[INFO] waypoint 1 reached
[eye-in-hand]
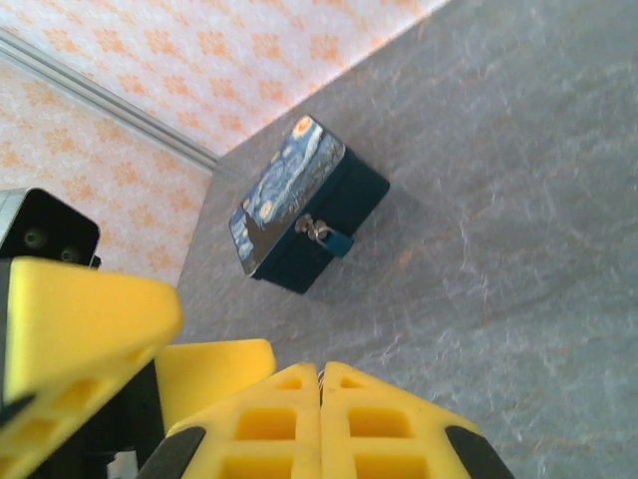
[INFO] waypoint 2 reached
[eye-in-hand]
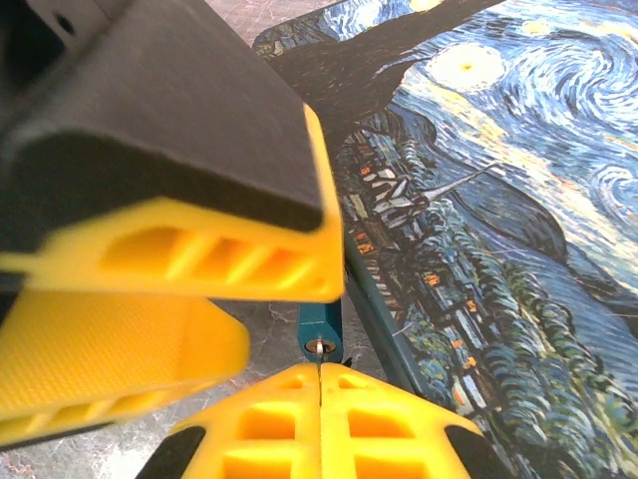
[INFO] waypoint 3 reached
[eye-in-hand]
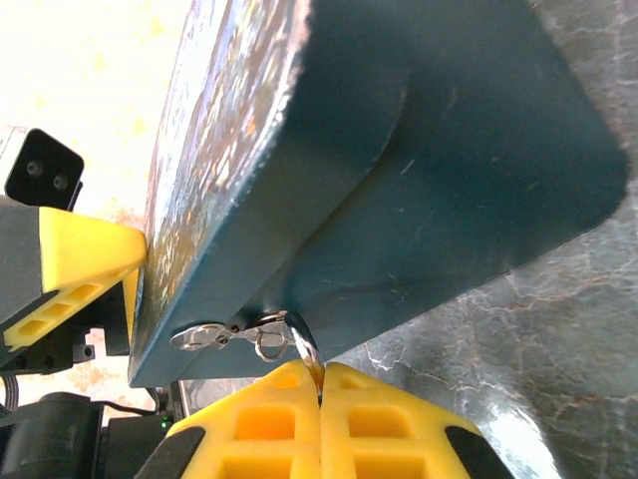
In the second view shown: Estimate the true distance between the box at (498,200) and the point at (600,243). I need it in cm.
2.4 centimeters.
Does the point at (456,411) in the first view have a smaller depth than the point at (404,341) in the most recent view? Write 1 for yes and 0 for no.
0
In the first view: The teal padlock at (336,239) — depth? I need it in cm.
41.8 centimeters.
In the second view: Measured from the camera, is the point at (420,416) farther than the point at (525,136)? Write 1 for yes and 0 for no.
0
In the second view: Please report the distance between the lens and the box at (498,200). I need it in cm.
9.8 centimeters.
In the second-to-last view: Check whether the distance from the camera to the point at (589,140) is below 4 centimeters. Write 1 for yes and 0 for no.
0
